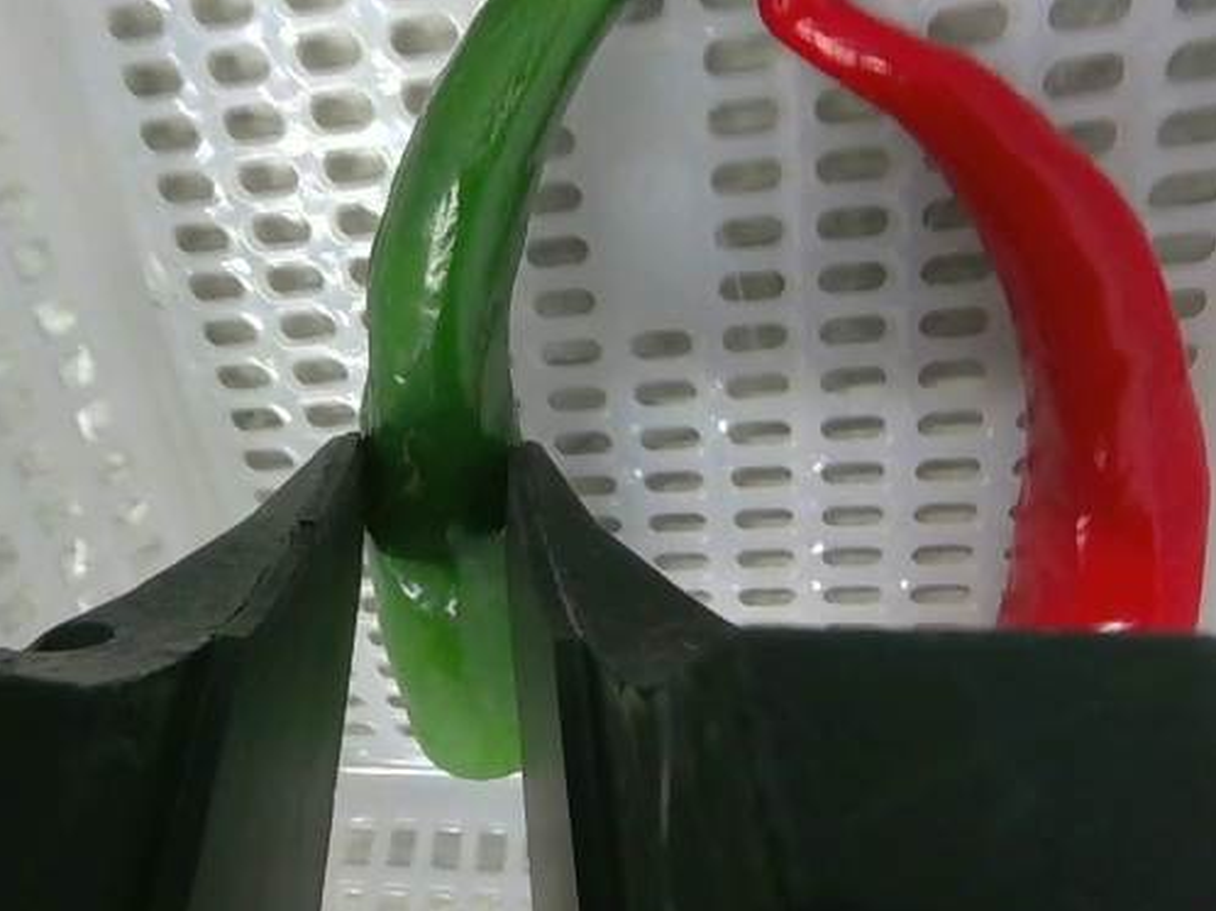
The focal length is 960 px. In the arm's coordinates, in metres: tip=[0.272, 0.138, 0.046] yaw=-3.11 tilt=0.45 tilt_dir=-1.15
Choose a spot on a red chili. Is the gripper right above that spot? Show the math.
Red chili: pixel (1114, 501)
Where the gripper would land: (434, 463)
Gap right in the picture ≈ 0.095 m
Gap up in the picture ≈ 0.005 m (as if seen from straight overhead; perspective puts the point's pixel below the landing spot)
Picture right, in the arm's axes = (cos(yaw), sin(yaw)) = (cos(-3.11), sin(-3.11)) = (-1.000, -0.032)
Picture up, in the arm's axes = (-sin(yaw), cos(yaw)) = (0.032, -1.000)
Move = gap right * picture right + gap up * picture up = 0.095 * (-1.000, -0.032) + 0.005 * (0.032, -1.000) = (-0.095, -0.008) m
New position = tip + move = (0.272, 0.138) + (-0.095, -0.008) = (0.177, 0.130) m
Distance to move = sqrt((-0.095)^2 + (-0.008)^2) = 0.095 m
Lined up (within 0.02 m)? 0.095 >= 0.02, so no
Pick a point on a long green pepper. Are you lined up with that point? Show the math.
Long green pepper: pixel (440, 423)
Where the gripper would land: (434, 463)
Gap right in the picture ≈ 0.002 m
Gap up in the picture ≈ 0.013 m
Picture right, in the arm's axes = (cos(yaw), sin(yaw)) = (cos(-3.11), sin(-3.11)) = (-1.000, -0.032)
Picture up, in the arm's axes = (-sin(yaw), cos(yaw)) = (0.032, -1.000)
Move = gap right * picture right + gap up * picture up = 0.002 * (-1.000, -0.032) + 0.013 * (0.032, -1.000) = (-0.002, -0.013) m
New position = tip + move = (0.272, 0.138) + (-0.002, -0.013) = (0.270, 0.125) m
Distance to move = sqrt((-0.002)^2 + (-0.013)^2) = 0.013 m
Lined up (within 0.02 m)? 0.013 < 0.02, so yes
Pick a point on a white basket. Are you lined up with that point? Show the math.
White basket: pixel (35, 147)
Where the gripper would land: (434, 463)
Gap right in the picture ≈ -0.071 m
Gap up in the picture ≈ 0.042 m
Picture right, in the arm's axes = (cos(yaw), sin(yaw)) = (cos(-3.11), sin(-3.11)) = (-1.000, -0.032)
Picture up, in the arm's axes = (-sin(yaw), cos(yaw)) = (0.032, -1.000)
Move = gap right * picture right + gap up * picture up = -0.071 * (-1.000, -0.032) + 0.042 * (0.032, -1.000) = (0.072, -0.040) m
New position = tip + move = (0.272, 0.138) + (0.072, -0.040) = (0.344, 0.098) m
Distance to move = sqrt(0.072^2 + (-0.040)^2) = 0.082 m
Lined up (within 0.02 m)? 0.082 >= 0.02, so no
